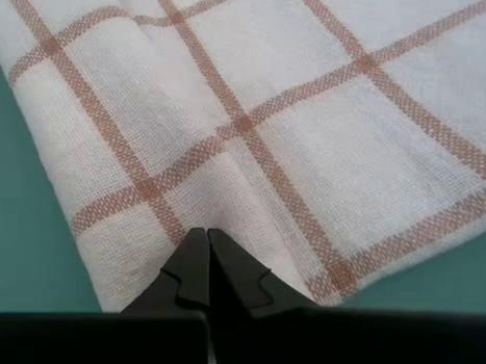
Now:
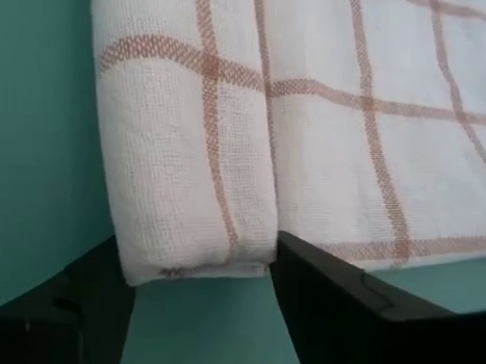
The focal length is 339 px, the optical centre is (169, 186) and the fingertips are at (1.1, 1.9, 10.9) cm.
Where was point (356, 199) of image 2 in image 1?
[407, 166]
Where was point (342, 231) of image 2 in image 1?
[409, 210]
